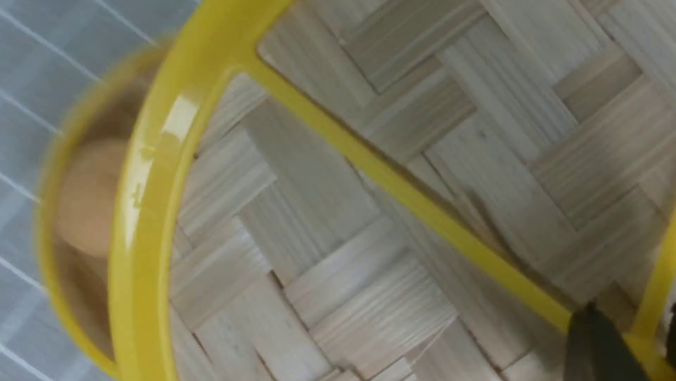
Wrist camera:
- is the surface at (413, 346) further away than 0.06 m from cam
- yes
- What distance is the surface at (279, 373) from the camera at? Roughly is fine.
- approximately 0.15 m
- How far away from the viewer does the surface at (538, 239) sit? Roughly is fine.
- approximately 0.14 m
- Camera distance of the surface at (495, 132)? Roughly is fine.
- approximately 0.14 m
- how far away is the surface at (518, 185) from the camera in this shot
Roughly is fine.
- approximately 0.14 m
